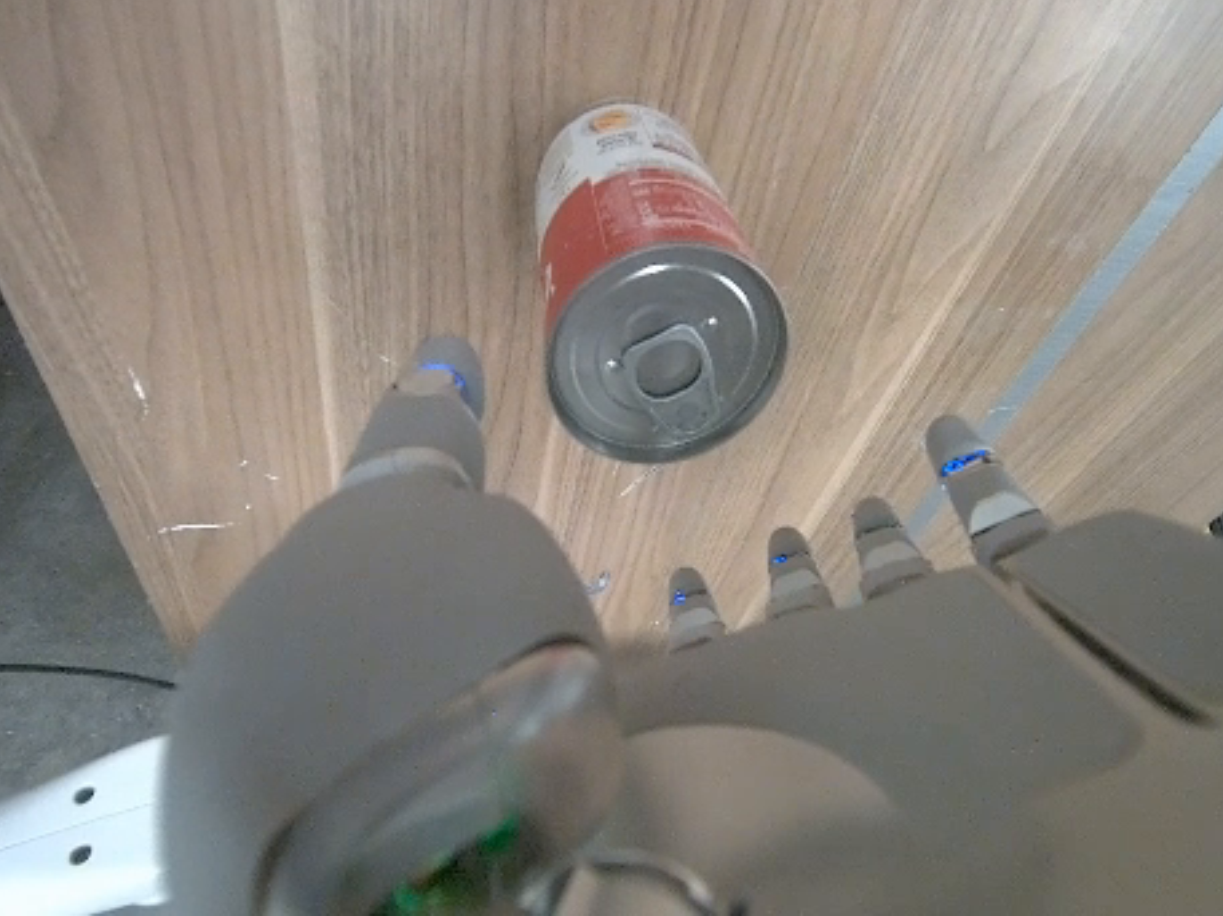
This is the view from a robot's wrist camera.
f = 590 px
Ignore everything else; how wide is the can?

Roughly 5.7 centimeters.

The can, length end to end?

Roughly 10.6 centimeters.

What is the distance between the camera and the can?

Roughly 15.5 centimeters.

